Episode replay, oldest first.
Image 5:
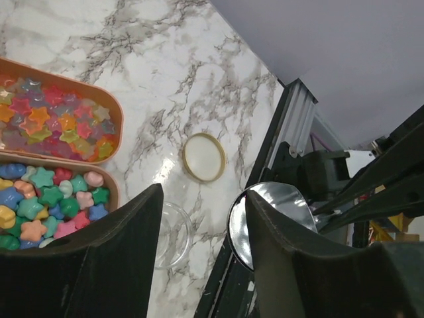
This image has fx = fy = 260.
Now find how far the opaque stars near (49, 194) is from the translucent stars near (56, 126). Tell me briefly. Just about 0.084 m.
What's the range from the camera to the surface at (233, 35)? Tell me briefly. Somewhere near 0.581 m.
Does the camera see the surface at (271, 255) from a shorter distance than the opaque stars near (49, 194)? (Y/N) Y.
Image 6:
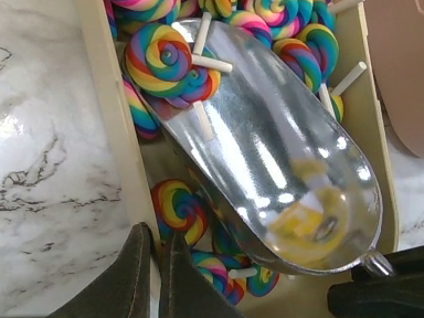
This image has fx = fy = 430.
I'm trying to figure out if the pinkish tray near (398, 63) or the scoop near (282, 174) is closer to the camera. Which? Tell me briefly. The scoop is closest.
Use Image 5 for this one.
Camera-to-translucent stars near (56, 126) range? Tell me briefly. It's about 0.308 m away.
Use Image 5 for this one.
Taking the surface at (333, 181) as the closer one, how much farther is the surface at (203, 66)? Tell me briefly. Depth difference is 0.076 m.
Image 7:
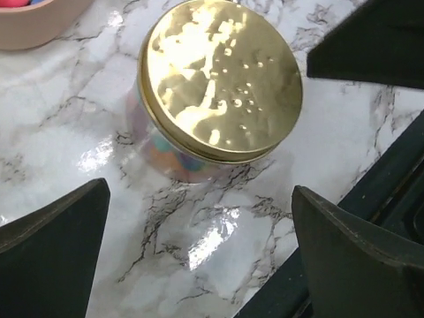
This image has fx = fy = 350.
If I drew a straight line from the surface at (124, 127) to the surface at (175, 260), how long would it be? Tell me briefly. Best guess: 0.084 m.
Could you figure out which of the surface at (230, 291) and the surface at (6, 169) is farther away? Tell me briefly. The surface at (230, 291), I'd say.
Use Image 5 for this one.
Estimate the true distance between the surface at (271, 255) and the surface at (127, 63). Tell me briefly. ~0.413 m
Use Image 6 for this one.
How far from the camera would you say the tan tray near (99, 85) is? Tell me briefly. Somewhere near 0.155 m.
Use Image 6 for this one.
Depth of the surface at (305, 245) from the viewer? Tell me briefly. I'd estimate 0.142 m.
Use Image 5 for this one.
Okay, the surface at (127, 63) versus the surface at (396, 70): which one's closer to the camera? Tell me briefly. That would be the surface at (127, 63).
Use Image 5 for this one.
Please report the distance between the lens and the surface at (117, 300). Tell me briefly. 0.075 m.
